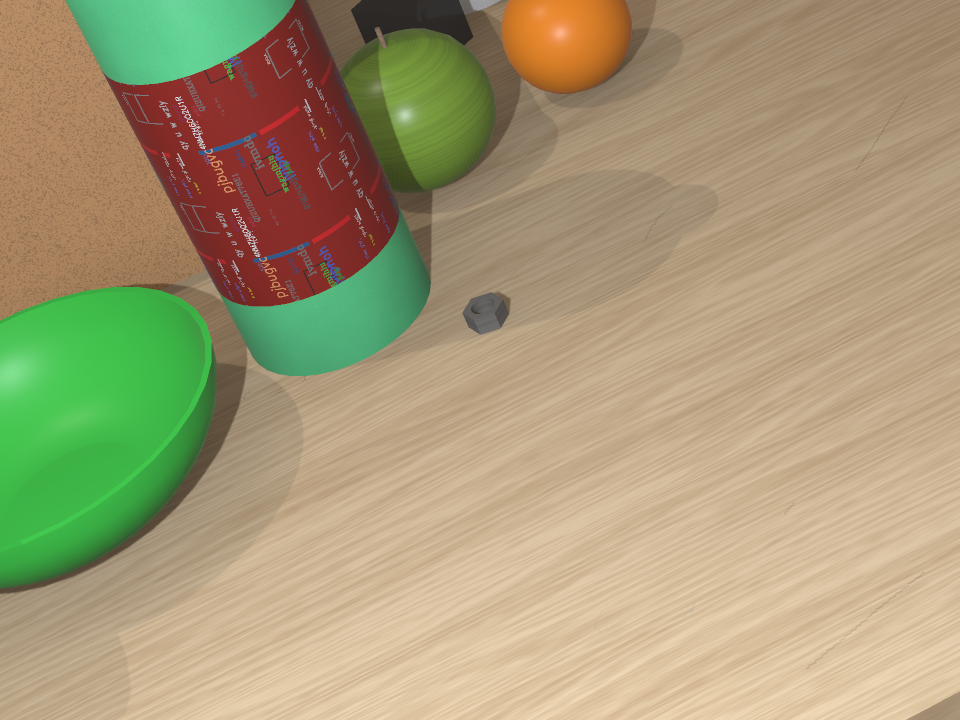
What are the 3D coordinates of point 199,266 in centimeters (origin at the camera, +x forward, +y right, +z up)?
(101.2, -13.5, 4.5)

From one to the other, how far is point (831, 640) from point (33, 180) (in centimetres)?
45.6

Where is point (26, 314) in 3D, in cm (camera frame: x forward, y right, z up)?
(93.8, -20.2, 2.0)

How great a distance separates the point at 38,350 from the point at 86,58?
132 millimetres

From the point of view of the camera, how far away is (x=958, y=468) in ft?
2.42

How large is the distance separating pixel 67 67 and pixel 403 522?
27.8 centimetres

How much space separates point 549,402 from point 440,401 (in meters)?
0.05

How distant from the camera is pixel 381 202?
2.942 feet

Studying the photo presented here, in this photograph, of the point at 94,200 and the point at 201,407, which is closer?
the point at 201,407

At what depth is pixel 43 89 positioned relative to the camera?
94.5cm

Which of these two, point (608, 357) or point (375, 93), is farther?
point (375, 93)

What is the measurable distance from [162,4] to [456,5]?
30.9 cm

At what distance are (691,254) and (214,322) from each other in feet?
0.76

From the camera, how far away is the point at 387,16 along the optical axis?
1.10m

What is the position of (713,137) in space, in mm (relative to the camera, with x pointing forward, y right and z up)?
(952, 106, 101)

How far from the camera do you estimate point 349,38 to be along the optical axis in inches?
45.27

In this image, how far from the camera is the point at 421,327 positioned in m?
0.92

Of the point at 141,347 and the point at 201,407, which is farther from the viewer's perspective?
the point at 141,347

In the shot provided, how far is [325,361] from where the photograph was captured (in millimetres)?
910

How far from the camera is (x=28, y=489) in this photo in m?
0.92

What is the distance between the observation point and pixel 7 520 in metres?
0.90
